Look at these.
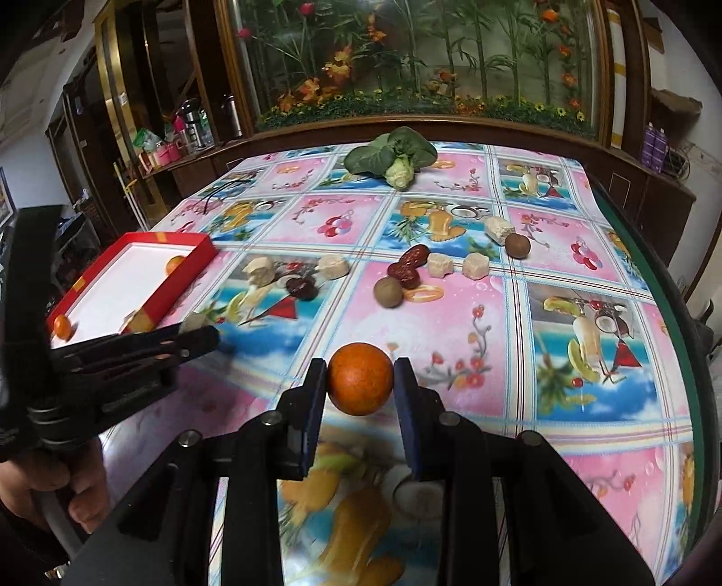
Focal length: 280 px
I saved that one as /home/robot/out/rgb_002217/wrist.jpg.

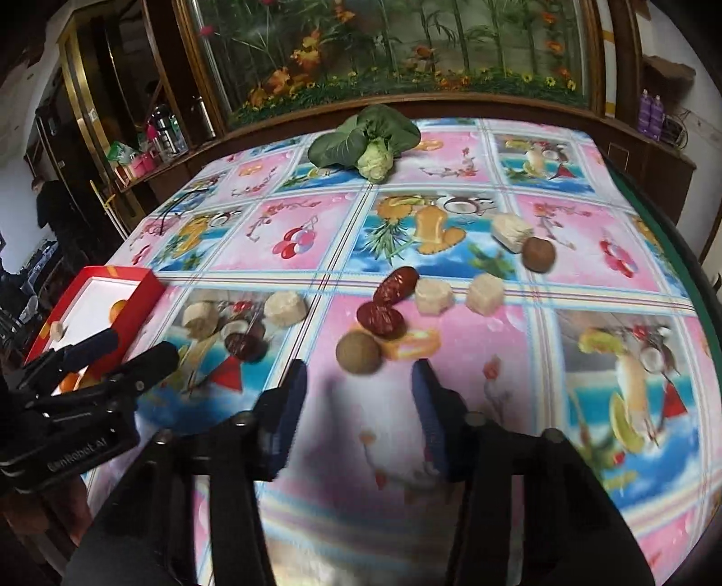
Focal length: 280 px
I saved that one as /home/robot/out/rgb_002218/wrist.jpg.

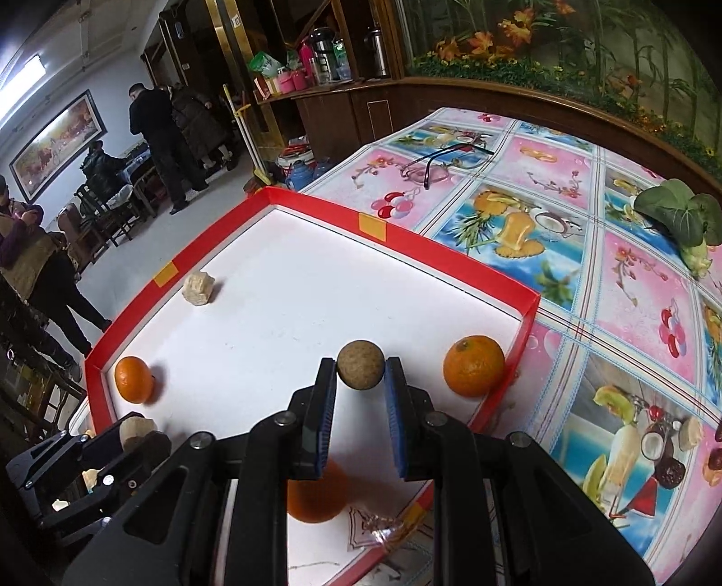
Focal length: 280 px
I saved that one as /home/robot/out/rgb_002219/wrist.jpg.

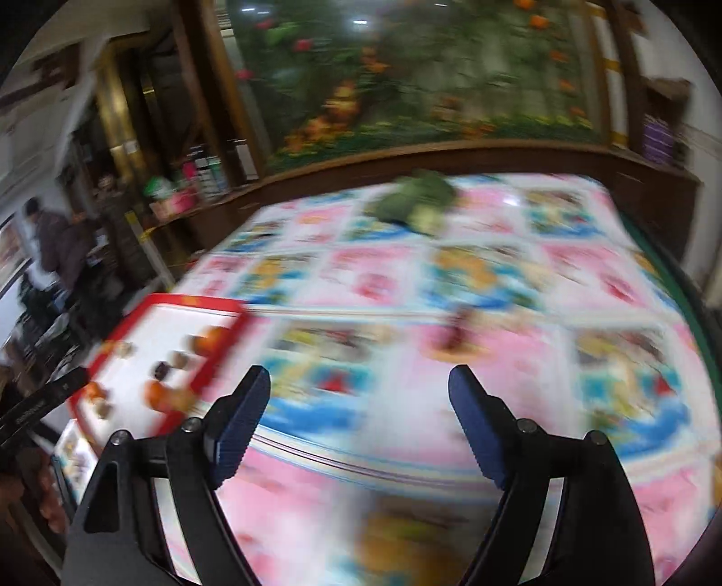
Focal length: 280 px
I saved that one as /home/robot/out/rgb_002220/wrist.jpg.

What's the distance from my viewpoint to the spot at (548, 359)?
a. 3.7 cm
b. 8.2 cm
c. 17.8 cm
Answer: c
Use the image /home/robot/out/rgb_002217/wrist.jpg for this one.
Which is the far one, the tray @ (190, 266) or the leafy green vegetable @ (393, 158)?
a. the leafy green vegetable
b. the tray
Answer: a
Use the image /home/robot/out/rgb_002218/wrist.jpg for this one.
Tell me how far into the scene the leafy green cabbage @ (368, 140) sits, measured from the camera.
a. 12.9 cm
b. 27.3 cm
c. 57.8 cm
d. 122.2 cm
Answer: b
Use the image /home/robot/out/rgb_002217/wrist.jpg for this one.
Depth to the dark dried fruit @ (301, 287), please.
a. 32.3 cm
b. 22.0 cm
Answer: b
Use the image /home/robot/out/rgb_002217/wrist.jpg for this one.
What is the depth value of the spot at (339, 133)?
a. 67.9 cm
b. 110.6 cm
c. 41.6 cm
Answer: b
